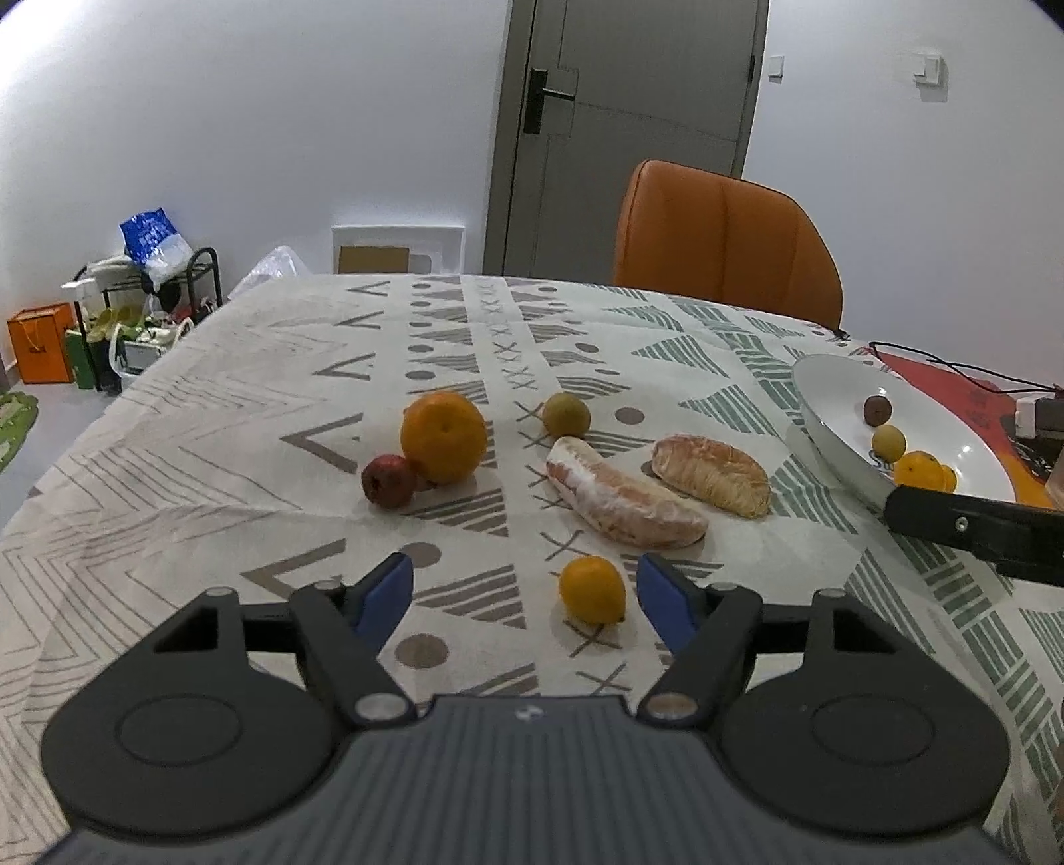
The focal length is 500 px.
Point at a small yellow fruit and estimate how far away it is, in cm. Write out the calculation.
Location: (589, 587)
Endpoints: (592, 556), (592, 624)
Apparent span = 624 - 556 = 68 px
Actual span ≈ 2.6 cm
Distance from the camera = focal length · actual span / apparent span = 500 · 2.6 / 68 = 19.1 cm
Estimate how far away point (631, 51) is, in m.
1.233
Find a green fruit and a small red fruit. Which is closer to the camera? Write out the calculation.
Green fruit: at (566, 416), depth ≈ 26.4 cm
Small red fruit: at (390, 482), depth ≈ 21.0 cm
Depths: 21.0 < 26.4
Closer: small red fruit
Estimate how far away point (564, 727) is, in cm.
5.5
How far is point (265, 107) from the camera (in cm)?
120.2
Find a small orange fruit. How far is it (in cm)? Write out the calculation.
Location: (445, 434)
Endpoints: (443, 391), (443, 484)
Apparent span = 484 - 391 = 93 px
Actual span ≈ 4.3 cm
Distance from the camera = focal length · actual span / apparent span = 500 · 4.3 / 93 = 23.1 cm
